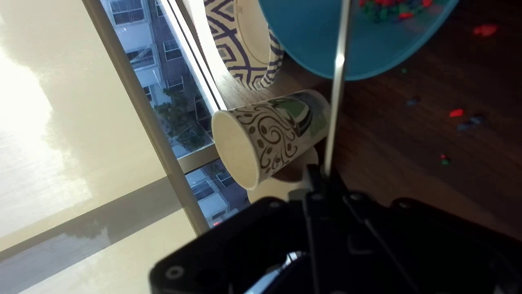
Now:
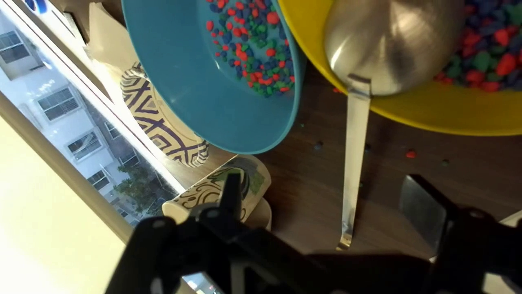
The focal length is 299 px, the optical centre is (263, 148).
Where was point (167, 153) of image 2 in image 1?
[229, 68]
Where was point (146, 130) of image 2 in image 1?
[215, 36]
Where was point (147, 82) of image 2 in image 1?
out of view
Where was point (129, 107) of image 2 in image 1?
[207, 4]
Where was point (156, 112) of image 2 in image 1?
[232, 19]
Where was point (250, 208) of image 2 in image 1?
[302, 149]
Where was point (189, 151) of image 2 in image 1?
[253, 72]
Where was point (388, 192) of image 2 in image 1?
[478, 180]
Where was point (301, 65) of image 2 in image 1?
out of view
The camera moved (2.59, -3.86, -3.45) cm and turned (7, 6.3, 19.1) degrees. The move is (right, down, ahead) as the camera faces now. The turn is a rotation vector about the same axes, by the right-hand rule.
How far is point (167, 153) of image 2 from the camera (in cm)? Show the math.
Same point in image 1: (229, 68)
Lens distortion: small
Without the rotation = (229, 68) rotated by (-7, -6.3, -19.1) degrees = (178, 125)
Parallax in y = 125 - 153 = -28 px
Pixels from centre = 125 - 148 = -23 px
Depth = (focal length * move down - pixels from centre * move ahead) / parallax = (299 * (-3.86) - (-23) * (-3.45)) / (-28) = (-1154.14 - 79.35) / (-28) = -1233.49 / (-28) = 44.1 cm
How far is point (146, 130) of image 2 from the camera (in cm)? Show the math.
Same point in image 1: (215, 36)
Lens distortion: small
Without the rotation = (215, 36) rotated by (-7, -6.3, -19.1) degrees = (155, 100)
Parallax in y = 100 - 130 = -30 px
Pixels from centre = 100 - 148 = -48 px
Depth = (focal length * move down - pixels from centre * move ahead) / parallax = (299 * (-3.86) - (-48) * (-3.45)) / (-30) = (-1154.14 - 165.6) / (-30) = -1319.74 / (-30) = 44.0 cm
